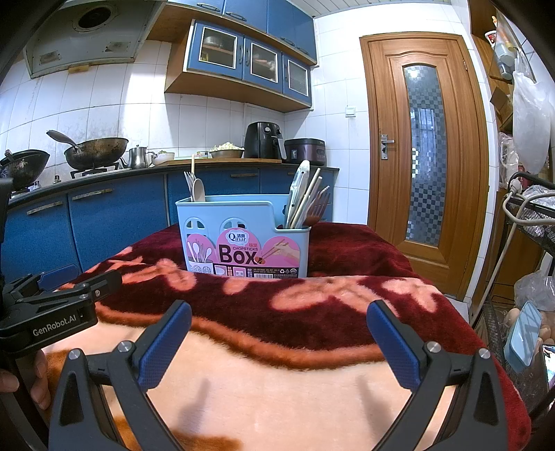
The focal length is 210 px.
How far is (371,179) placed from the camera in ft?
4.48

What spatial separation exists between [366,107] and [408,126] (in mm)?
340

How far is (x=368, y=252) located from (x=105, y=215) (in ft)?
2.50

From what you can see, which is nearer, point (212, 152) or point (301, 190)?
point (301, 190)

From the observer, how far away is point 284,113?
66.46 inches

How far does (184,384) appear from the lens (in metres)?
0.12

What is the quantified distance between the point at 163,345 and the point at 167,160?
1008 millimetres

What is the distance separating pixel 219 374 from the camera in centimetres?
13.1

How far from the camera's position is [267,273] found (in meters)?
0.29

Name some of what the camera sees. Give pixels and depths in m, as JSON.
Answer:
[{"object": "pink label", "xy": [243, 239], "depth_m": 0.275}]

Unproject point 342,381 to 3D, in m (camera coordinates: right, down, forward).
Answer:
(0.046, 0.100, 0.123)

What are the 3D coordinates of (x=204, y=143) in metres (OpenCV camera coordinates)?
(-0.490, -0.644, 1.242)

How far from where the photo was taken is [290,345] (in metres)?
0.16

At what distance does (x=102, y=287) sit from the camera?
12.0 centimetres

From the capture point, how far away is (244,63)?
949 mm

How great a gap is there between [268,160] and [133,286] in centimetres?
89.1

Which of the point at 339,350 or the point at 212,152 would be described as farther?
the point at 212,152

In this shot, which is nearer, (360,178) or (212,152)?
(212,152)
